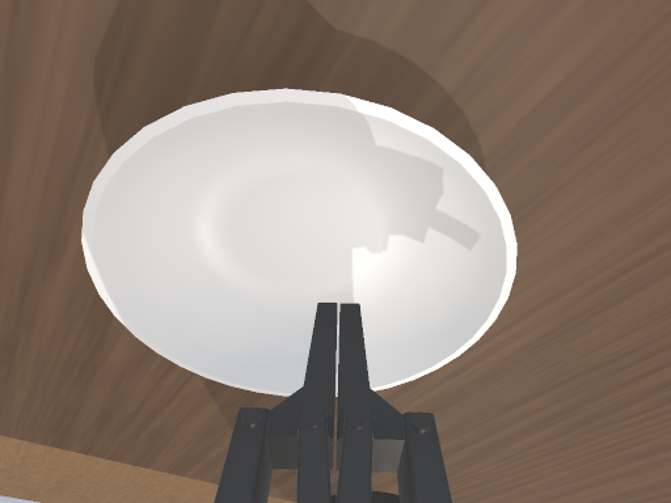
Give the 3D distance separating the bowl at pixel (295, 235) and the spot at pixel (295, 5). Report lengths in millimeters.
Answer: 79 mm
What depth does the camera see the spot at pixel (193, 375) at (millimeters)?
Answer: 240 mm
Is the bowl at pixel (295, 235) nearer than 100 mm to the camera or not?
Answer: no
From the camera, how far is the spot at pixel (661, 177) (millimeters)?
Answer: 145 mm
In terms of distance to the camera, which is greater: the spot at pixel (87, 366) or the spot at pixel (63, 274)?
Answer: the spot at pixel (87, 366)
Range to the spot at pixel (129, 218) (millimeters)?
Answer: 131 mm
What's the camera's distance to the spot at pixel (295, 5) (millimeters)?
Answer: 111 mm
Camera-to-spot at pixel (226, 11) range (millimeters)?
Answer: 112 mm
